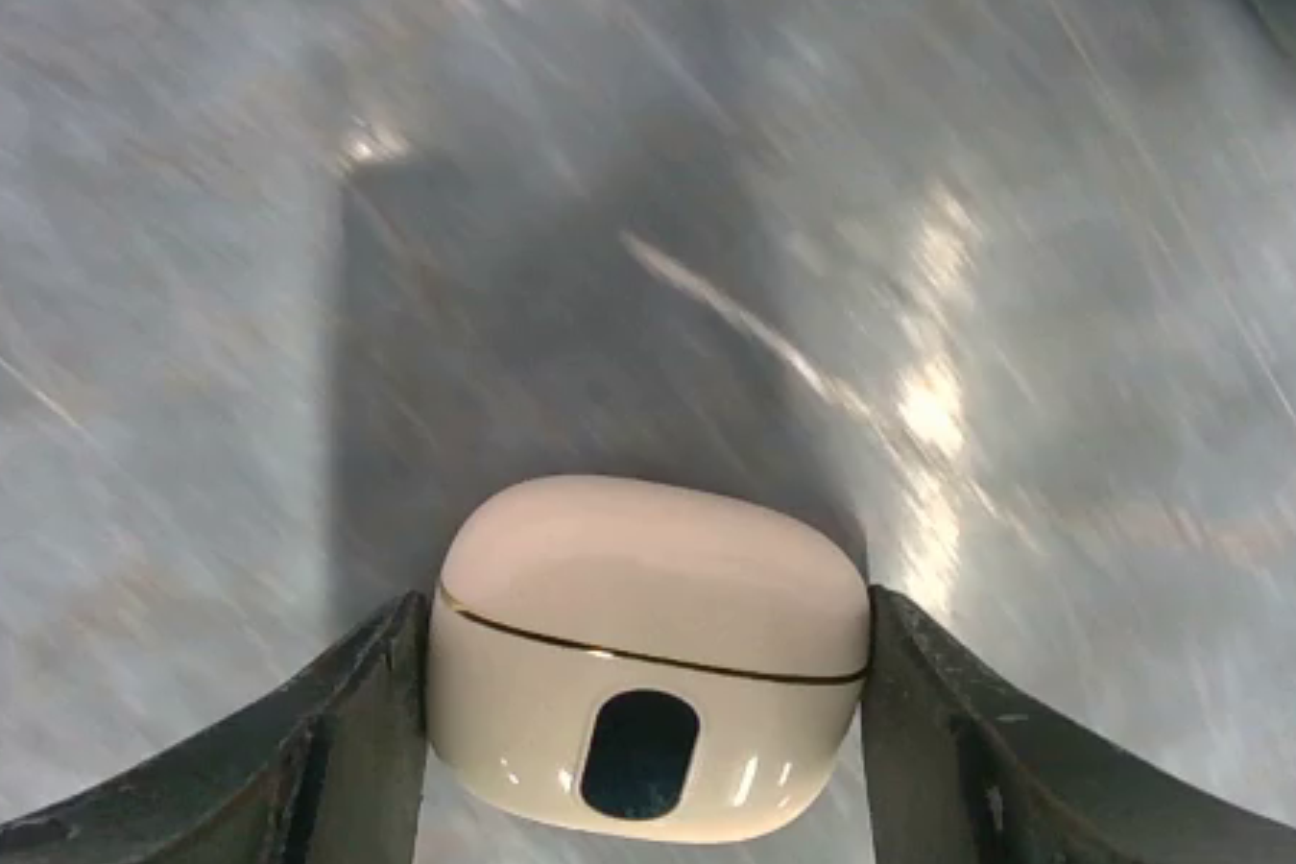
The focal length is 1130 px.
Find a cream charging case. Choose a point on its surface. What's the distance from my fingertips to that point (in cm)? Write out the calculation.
Where the fingertips would meet: pixel (652, 618), depth ~ 14.9 cm
Cream charging case: pixel (643, 632), depth ~ 12.6 cm
Ahead = object depth - fingertip depth = 12.6 - 14.9 = -2.3 cm
Right of the fingertips ~ -0.1 cm
Down from the fingertips ~ -0.1 cm
Straight-line distance = sqrt(ahead**2 + right**2 + down**2) = sqrt((-2.3)**2 + (-0.1)**2 + (-0.1)**2) = 2.3 cm
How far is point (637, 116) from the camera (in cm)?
13.1
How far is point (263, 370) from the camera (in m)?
0.14
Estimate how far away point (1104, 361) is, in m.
0.14
